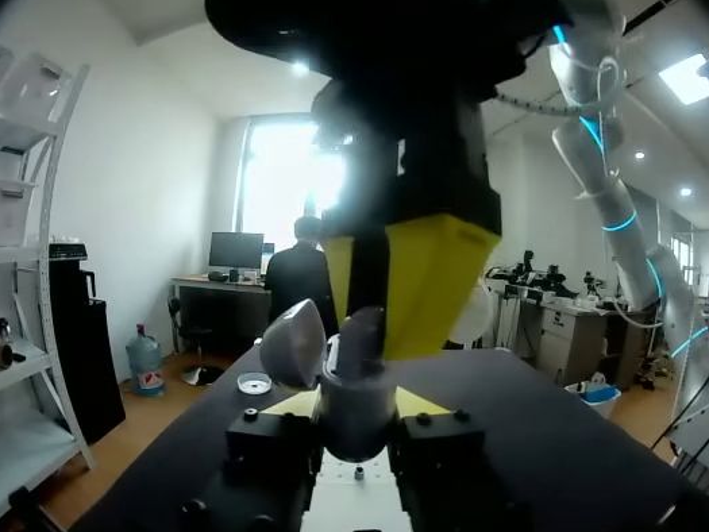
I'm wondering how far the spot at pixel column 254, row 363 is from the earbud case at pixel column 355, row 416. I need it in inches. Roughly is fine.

About 21 in

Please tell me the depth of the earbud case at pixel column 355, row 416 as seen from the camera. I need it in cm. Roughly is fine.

About 8 cm

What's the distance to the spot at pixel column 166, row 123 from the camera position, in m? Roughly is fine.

About 1.78 m

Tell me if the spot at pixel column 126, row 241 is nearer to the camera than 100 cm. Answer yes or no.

No

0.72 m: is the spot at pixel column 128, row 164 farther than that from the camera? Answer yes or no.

Yes

